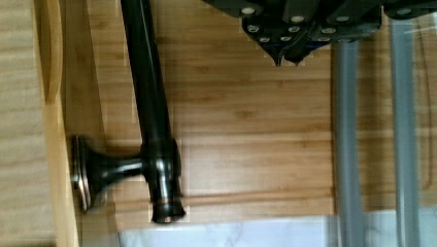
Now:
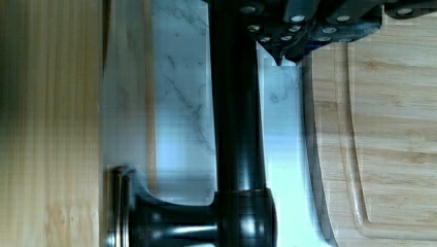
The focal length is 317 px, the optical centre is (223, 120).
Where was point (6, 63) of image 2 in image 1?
out of view
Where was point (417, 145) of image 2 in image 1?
hidden
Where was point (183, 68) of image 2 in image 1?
out of view
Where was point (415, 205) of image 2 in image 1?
hidden
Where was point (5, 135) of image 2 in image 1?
out of view
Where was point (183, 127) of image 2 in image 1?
out of view
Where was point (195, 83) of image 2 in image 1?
out of view
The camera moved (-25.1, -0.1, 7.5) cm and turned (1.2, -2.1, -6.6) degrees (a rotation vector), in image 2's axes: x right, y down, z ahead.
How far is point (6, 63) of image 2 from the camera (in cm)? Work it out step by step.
Match in image 1: out of view, so can't triangulate
Estimated depth: about 9.2 cm
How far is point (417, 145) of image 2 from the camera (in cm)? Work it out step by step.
Match in image 1: hidden, so can't triangulate
Estimated depth: about 21.5 cm
